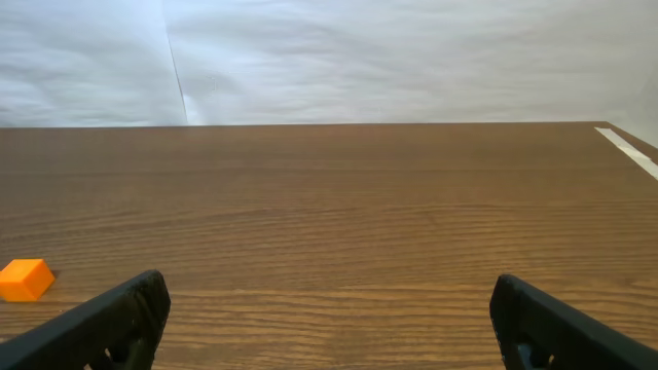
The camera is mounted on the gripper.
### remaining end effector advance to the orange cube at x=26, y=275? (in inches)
Roughly 5.6in.

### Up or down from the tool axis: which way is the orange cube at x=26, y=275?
Down.

